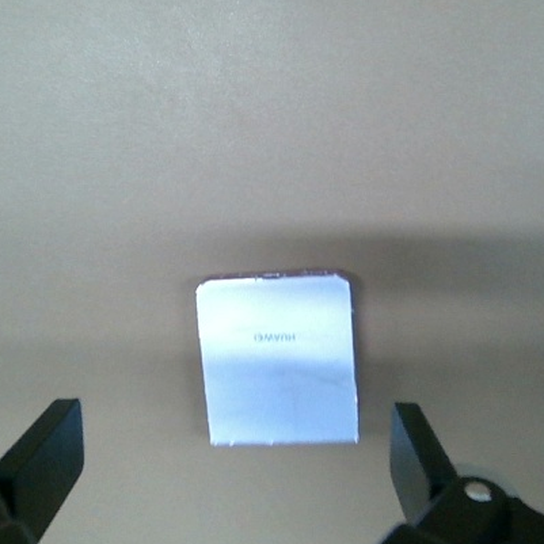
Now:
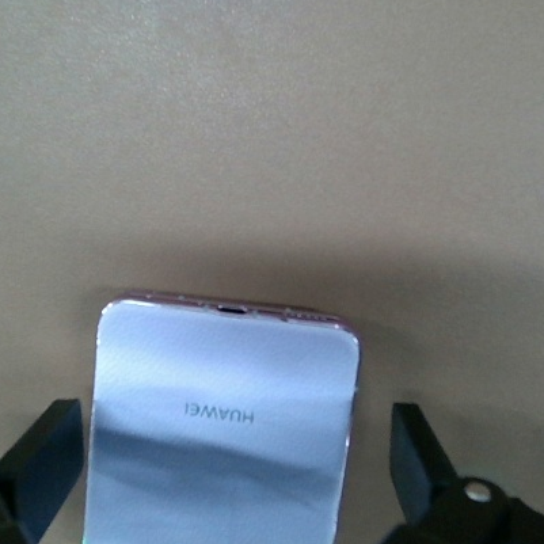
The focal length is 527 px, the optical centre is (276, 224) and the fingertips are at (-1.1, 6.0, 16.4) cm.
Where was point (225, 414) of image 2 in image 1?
[278, 337]
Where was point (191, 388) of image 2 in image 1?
[256, 325]
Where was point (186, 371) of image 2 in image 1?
[251, 316]
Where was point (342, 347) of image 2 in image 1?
[340, 288]
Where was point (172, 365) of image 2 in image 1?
[243, 314]
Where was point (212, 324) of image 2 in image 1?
[261, 287]
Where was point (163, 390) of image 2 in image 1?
[240, 329]
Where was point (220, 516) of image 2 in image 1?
[286, 398]
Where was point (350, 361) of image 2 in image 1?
[346, 295]
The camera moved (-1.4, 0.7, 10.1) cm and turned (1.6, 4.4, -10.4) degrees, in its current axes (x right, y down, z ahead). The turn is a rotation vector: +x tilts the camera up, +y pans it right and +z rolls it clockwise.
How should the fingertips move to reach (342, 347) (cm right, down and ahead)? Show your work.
Match in image 1: (340, 288)
Lens distortion: small
With the camera's turn undone = (340, 288) rotated by (-1.6, -4.4, 10.4) degrees = (286, 309)
Parallax in x = 286 − 342 = -56 px
Pixels from centre = 286 − 276 = 10 px
Depth = (focal length × move right − pixels from centre × move ahead) ÷ parallax = (527 × (-1.4) − 10 × 10.1) ÷ (-56) = (-737.8 − 101) ÷ (-56) = -838.8 ÷ (-56) = 15.0 cm
Right of the camera = (x − centre x) × depth ÷ focal length = (342 − 276) × 15.0 ÷ 527 = 1.9 cm
Down from the camera = (y − centre y) × depth ÷ focal length = (347 − 224) × 15.0 ÷ 527 = 3.5 cm
Offset = (right, down, depth) − fingertips = (1.9, 3.5, 15.0) − (-1.1, 6.0, 16.4) = (3.0, -2.5, -1.4) cm
Between the fingers? no
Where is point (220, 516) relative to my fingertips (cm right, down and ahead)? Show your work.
Match in image 1: (286, 398)
Lens distortion: small
With the camera's turn undone = (286, 398) rotated by (-1.6, -4.4, 10.4) degrees = (212, 410)
Parallax in y = 410 − 516 = -106 px
Pixels from centre = 410 − 224 = 186 px
Depth = (focal length × move down − pixels from centre × move ahead) ÷ parallax = (527 × 0.7 − 186 × 10.1) ÷ (-106) = (368.9 − 1878.6) ÷ (-106) = -1509.7 ÷ (-106) = 14.2 cm
Right of the camera = (x − centre x) × depth ÷ focal length = (220 − 276) × 14.2 ÷ 527 = -1.5 cm
Down from the camera = (y − centre y) × depth ÷ focal length = (516 − 224) × 14.2 ÷ 527 = 7.9 cm
Offset = (right, down, depth) − fingertips = (-1.5, 7.9, 14.2) − (-1.1, 6.0, 16.4) = (-0.4, 1.9, -2.2) cm
Between the fingers? maybe
